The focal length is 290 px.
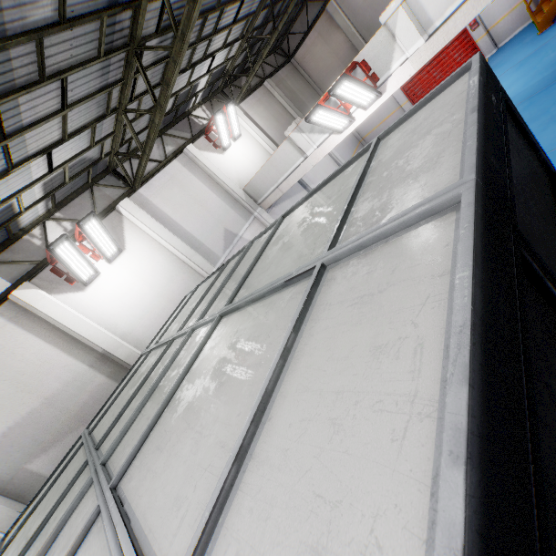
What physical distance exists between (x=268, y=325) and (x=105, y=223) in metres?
9.62

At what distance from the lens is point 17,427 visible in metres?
7.16

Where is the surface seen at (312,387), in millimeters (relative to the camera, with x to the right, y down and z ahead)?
(160, 512, 1356)

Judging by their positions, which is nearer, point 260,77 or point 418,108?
point 418,108

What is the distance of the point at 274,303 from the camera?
2483 mm

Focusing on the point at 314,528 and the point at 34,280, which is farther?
the point at 34,280

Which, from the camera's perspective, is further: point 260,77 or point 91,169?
point 260,77

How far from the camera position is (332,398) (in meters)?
1.21

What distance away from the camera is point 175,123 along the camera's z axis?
1248 centimetres

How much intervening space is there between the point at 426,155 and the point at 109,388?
9587 millimetres

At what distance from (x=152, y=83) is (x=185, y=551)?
10.9 metres

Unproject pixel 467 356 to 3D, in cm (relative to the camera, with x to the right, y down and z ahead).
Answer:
(54, 22, 82)

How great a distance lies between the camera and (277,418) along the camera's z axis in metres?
1.41

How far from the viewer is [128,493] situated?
223cm

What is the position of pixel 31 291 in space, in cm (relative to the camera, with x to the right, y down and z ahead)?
(-667, 36, 793)

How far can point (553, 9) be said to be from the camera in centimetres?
1188

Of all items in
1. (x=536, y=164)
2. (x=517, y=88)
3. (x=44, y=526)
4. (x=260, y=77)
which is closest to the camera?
(x=536, y=164)

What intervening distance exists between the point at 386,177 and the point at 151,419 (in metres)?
3.10

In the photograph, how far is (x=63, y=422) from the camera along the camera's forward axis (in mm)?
7652

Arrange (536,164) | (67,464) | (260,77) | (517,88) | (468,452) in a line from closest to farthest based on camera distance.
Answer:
(468,452) < (536,164) < (67,464) < (517,88) < (260,77)

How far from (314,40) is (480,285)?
2236cm

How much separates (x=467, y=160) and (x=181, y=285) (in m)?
10.1

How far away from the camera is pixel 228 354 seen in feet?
8.37
